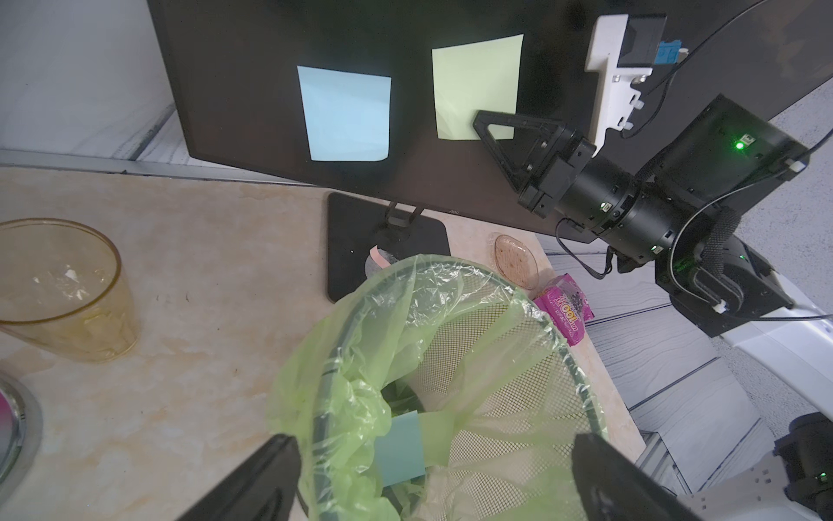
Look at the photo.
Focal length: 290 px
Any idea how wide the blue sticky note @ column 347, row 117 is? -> 3.0 inches
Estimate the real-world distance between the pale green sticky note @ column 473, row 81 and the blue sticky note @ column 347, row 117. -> 4.6 inches
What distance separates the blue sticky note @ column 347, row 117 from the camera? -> 10.6 inches
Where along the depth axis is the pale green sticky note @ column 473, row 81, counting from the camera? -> 9.8 inches
